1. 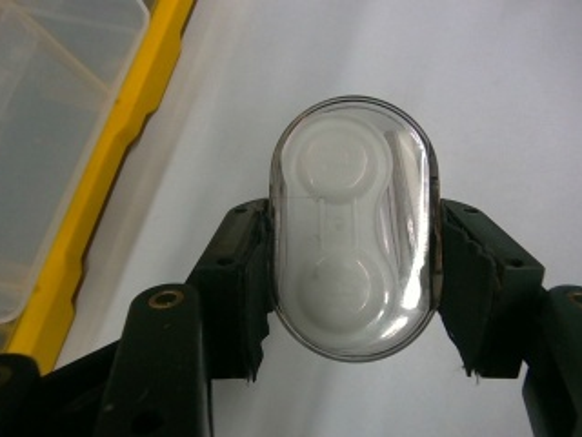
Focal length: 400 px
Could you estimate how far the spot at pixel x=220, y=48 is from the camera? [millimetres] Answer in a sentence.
From the look of it, the spot at pixel x=220, y=48 is 283mm from the camera.
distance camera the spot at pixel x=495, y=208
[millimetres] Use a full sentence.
The distance from the camera to the spot at pixel x=495, y=208 comes out to 221mm.
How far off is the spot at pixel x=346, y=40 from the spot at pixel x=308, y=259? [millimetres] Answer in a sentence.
In the real scene, the spot at pixel x=308, y=259 and the spot at pixel x=346, y=40 are separated by 230mm, point to point.
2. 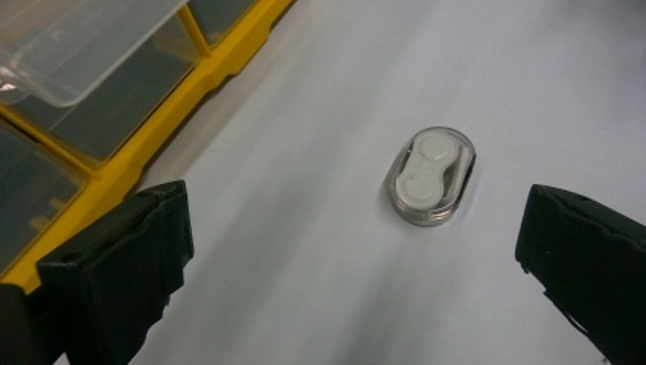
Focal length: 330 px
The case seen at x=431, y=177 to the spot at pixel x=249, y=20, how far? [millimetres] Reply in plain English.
Straight-line distance, the case seen at x=431, y=177 to the spot at pixel x=249, y=20: 203mm.
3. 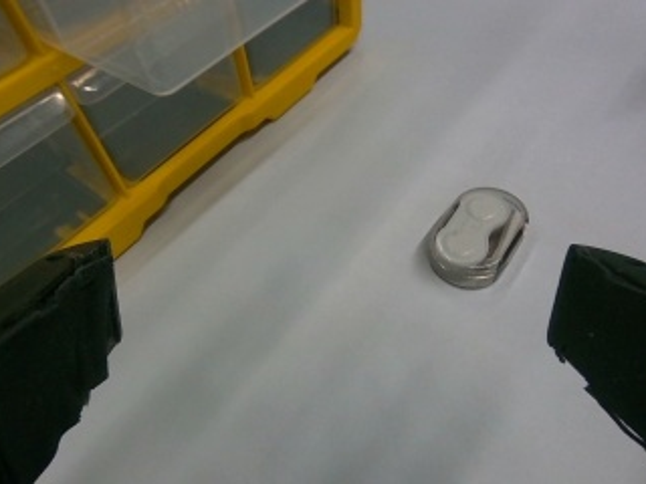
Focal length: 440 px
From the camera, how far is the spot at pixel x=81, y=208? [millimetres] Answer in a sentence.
The picture puts the spot at pixel x=81, y=208 at a depth of 249mm.
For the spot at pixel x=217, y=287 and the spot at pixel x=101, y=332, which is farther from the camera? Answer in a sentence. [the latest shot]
Of the spot at pixel x=217, y=287 and the spot at pixel x=101, y=332, the one sitting further away is the spot at pixel x=217, y=287.
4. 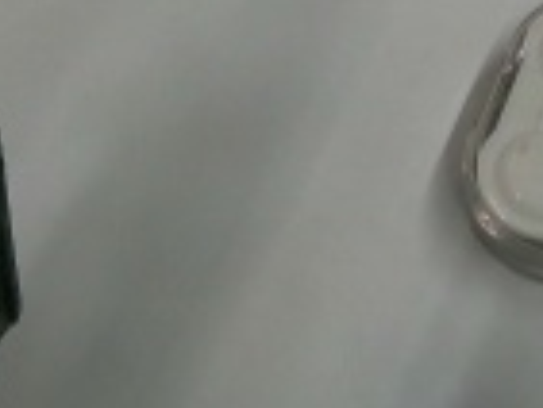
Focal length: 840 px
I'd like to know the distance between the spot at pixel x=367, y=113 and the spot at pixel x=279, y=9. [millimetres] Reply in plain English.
Straight-line distance, the spot at pixel x=367, y=113 to the spot at pixel x=279, y=9: 38mm.
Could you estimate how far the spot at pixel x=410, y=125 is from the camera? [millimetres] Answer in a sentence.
From the look of it, the spot at pixel x=410, y=125 is 192mm from the camera.
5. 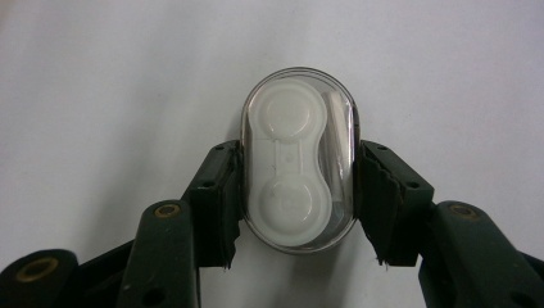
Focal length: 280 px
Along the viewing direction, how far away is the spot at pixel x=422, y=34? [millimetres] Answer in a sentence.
In camera coordinates, the spot at pixel x=422, y=34 has a depth of 130mm.
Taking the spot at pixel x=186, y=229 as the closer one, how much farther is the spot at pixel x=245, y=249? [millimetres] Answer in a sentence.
From the camera, the spot at pixel x=245, y=249 is more distant than the spot at pixel x=186, y=229 by 52mm.
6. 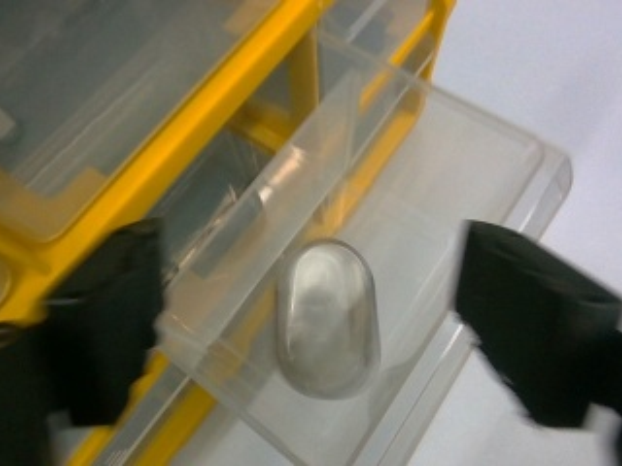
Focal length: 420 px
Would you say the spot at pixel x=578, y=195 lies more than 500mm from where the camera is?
no
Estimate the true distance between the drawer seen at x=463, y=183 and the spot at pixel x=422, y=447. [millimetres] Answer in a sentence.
Measured point to point, the drawer seen at x=463, y=183 and the spot at pixel x=422, y=447 are 199mm apart.
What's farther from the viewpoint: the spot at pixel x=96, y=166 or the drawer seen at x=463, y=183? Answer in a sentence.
Between the drawer seen at x=463, y=183 and the spot at pixel x=96, y=166, the one that lies farther from the camera is the drawer seen at x=463, y=183.
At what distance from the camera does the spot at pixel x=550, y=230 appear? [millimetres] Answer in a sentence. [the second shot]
From where the picture was taken, the spot at pixel x=550, y=230 is about 77mm away.
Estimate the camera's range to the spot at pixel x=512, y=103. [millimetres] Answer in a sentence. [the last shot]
The z-distance from the camera to the spot at pixel x=512, y=103 is 381mm.
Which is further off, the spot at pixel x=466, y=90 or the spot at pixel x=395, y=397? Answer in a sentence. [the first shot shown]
Between the spot at pixel x=466, y=90 and the spot at pixel x=395, y=397, the more distant from the lens is the spot at pixel x=466, y=90.
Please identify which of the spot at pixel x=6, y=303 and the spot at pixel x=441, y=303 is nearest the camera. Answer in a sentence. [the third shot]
Between the spot at pixel x=6, y=303 and the spot at pixel x=441, y=303, the one closer to the camera is the spot at pixel x=6, y=303.
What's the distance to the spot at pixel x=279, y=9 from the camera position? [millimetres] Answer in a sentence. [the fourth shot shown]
The spot at pixel x=279, y=9 appears at a camera distance of 210mm.
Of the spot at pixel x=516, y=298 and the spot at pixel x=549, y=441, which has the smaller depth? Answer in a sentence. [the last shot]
Between the spot at pixel x=516, y=298 and the spot at pixel x=549, y=441, the lens is nearest to the spot at pixel x=516, y=298.
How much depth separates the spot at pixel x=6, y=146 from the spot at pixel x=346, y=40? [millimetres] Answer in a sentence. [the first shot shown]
Along the viewing axis, the spot at pixel x=346, y=40 lies beyond the spot at pixel x=6, y=146 by 71mm.
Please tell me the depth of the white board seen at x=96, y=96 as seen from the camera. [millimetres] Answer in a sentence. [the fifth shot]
In camera coordinates, the white board seen at x=96, y=96 has a depth of 129mm.
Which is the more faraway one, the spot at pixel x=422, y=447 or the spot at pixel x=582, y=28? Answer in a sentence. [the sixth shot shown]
Of the spot at pixel x=422, y=447 and the spot at pixel x=582, y=28, the camera is farther from the spot at pixel x=582, y=28.
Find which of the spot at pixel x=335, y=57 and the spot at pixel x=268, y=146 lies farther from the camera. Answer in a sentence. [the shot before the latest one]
Comparing the spot at pixel x=268, y=146 and the spot at pixel x=335, y=57, the more distant object is the spot at pixel x=335, y=57.
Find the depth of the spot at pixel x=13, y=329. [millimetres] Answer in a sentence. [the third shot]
The range from the camera to the spot at pixel x=13, y=329 is 58mm.
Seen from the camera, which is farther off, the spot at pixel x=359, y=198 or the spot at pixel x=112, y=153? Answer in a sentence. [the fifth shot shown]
Of the pair the spot at pixel x=359, y=198 and the spot at pixel x=112, y=153, the one farther out is the spot at pixel x=112, y=153.
